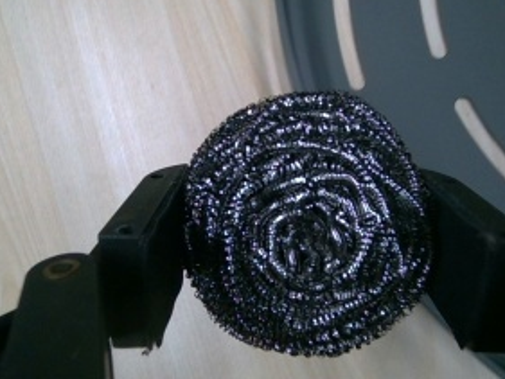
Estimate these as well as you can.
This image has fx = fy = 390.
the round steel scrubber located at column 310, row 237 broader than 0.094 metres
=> No.
